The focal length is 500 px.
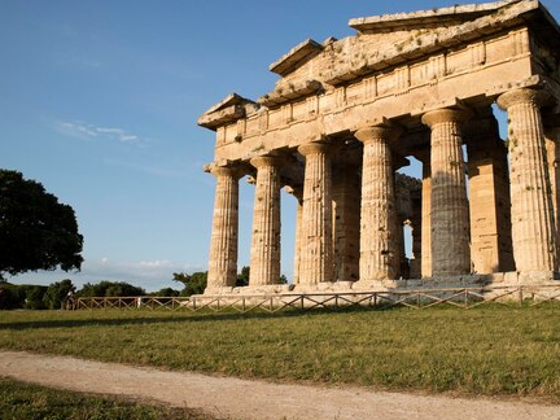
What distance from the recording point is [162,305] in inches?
1149

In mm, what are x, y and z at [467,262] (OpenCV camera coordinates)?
(8247, 2312, 21559)

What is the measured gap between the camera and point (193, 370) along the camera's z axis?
31.1ft

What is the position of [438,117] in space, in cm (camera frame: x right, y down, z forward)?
(735, -429, 2251)

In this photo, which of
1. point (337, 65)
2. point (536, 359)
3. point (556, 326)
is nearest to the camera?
point (536, 359)

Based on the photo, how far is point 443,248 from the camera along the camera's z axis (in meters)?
22.0

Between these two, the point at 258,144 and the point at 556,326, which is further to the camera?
the point at 258,144

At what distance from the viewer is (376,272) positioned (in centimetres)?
2319

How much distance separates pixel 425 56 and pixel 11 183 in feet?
103

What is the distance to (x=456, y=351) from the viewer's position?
9.38m

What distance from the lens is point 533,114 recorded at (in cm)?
1983

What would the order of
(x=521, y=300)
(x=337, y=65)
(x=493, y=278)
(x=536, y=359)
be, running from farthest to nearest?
(x=337, y=65) > (x=493, y=278) > (x=521, y=300) > (x=536, y=359)

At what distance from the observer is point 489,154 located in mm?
26952

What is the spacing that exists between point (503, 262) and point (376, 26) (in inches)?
559

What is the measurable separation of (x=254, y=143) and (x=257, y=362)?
74.5 ft

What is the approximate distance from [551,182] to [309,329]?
51.4 ft

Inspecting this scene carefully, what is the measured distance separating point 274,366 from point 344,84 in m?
20.3

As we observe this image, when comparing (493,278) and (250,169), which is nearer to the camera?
(493,278)

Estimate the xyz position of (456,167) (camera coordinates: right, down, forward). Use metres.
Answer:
(8.03, -1.91, 22.09)

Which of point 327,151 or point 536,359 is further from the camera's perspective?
point 327,151

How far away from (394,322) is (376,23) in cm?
1720

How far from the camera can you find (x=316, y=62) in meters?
28.8

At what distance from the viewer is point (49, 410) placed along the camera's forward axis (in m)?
6.07
